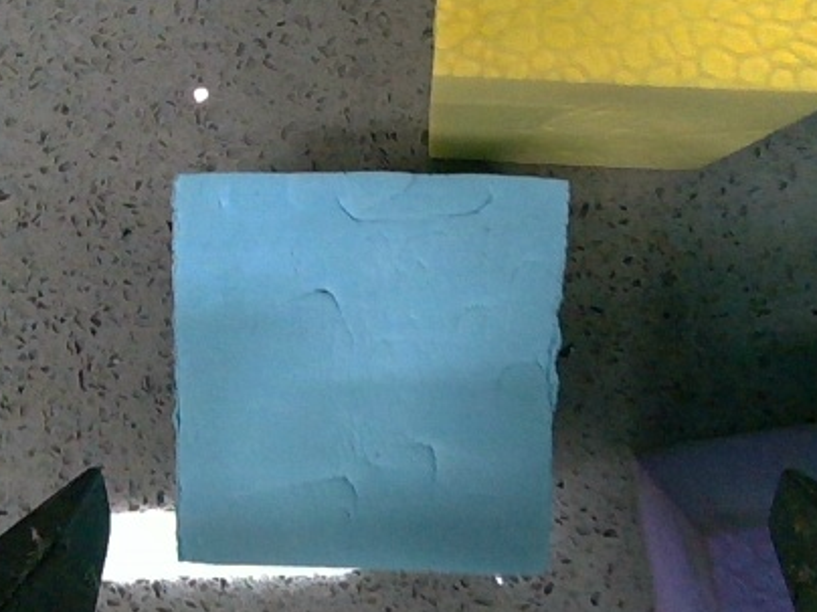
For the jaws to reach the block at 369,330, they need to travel 0.01 m left, 0.01 m up and 0.02 m forward.
